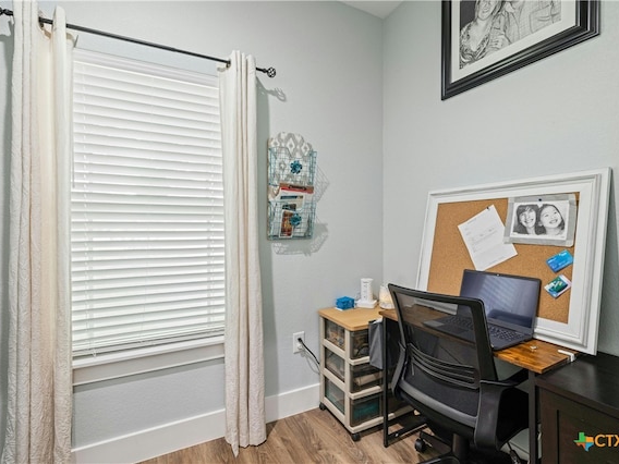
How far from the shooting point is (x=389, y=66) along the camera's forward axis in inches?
95.7

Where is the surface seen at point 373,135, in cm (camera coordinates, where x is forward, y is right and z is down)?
(245, 48, -72)

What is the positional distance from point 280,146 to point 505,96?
1.27 m

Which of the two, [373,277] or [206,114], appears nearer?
[206,114]

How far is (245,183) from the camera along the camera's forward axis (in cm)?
187

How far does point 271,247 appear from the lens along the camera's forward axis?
2100 mm

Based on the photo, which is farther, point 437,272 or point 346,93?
point 346,93

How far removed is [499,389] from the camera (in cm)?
116

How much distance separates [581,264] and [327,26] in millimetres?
2054

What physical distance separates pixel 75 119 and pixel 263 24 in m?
1.20

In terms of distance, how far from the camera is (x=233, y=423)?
71.6 inches

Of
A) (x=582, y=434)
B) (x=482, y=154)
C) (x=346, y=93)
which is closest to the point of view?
(x=582, y=434)

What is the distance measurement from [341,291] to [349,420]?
80cm

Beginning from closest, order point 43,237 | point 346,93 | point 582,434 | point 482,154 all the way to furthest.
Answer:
point 582,434 < point 43,237 < point 482,154 < point 346,93

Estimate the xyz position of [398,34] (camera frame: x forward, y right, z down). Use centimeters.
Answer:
(235, 64, -142)

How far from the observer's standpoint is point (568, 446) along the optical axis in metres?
1.00

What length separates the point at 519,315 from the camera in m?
1.47

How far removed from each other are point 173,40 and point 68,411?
1.93 metres

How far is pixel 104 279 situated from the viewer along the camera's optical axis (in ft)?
5.59

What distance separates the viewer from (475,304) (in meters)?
1.12

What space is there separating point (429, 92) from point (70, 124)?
201 cm

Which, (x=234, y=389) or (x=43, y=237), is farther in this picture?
(x=234, y=389)

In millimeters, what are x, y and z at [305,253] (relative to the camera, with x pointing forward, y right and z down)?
(2203, -22, 142)
